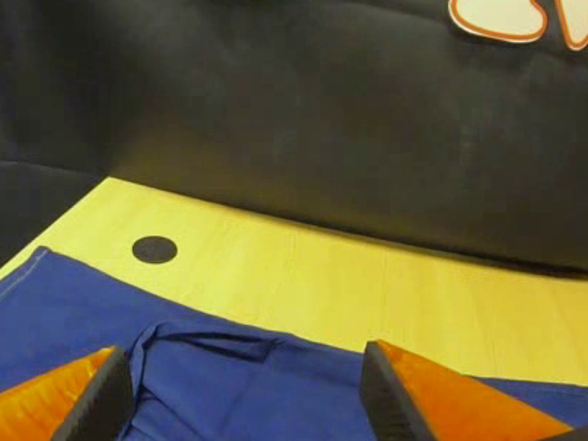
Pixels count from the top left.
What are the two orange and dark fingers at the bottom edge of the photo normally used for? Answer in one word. Gripping
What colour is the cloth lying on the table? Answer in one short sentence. The cloth is dark blue.
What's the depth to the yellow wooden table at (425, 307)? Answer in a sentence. The depth of the yellow wooden table at (425, 307) is 21.1 in.
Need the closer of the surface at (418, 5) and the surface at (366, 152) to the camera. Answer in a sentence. Of the surface at (418, 5) and the surface at (366, 152), the one in front from the camera's view is the surface at (418, 5).
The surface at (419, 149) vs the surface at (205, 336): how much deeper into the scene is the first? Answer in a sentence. With the surface at (205, 336) set to zero depth, the surface at (419, 149) sits at 5.0 in.
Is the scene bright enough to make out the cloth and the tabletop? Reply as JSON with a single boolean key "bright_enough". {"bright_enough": true}
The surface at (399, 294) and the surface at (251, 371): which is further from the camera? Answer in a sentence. Of the surface at (399, 294) and the surface at (251, 371), the one sitting further away is the surface at (399, 294).
